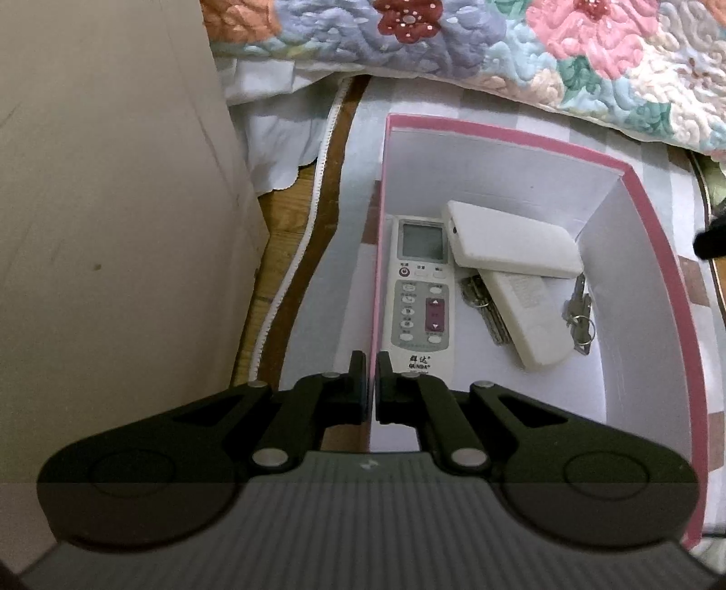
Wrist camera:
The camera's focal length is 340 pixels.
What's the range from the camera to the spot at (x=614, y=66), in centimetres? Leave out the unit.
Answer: 20.7
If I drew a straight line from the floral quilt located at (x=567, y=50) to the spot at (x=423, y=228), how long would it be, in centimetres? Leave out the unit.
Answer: 22.2
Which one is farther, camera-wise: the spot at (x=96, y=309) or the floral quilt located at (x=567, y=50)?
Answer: floral quilt located at (x=567, y=50)
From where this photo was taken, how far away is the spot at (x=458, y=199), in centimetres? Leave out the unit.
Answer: 26.9
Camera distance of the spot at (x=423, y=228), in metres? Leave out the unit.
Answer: 0.273
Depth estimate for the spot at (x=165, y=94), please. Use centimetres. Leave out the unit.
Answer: 11.4
